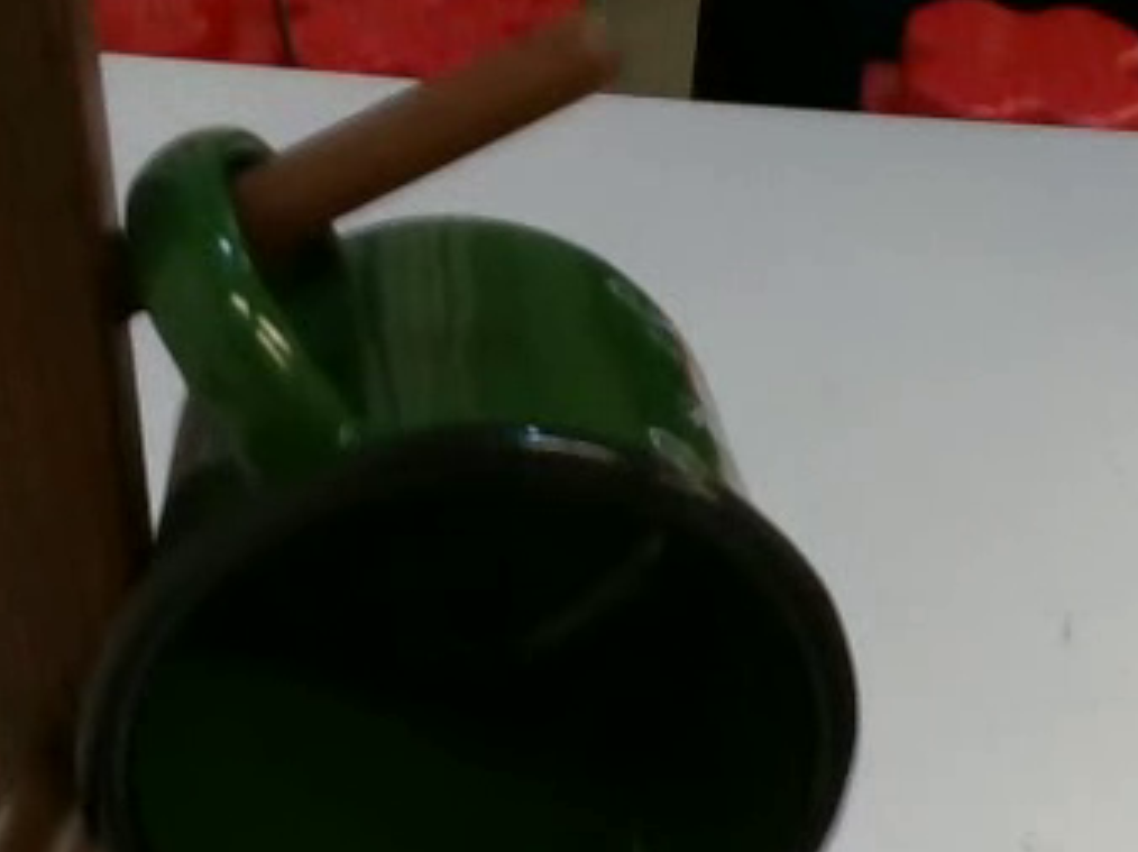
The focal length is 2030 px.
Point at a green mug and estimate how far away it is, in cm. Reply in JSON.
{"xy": [469, 628], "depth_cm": 31.6}
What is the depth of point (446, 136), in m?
0.226
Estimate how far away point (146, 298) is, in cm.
23.0
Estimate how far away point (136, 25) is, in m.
1.002
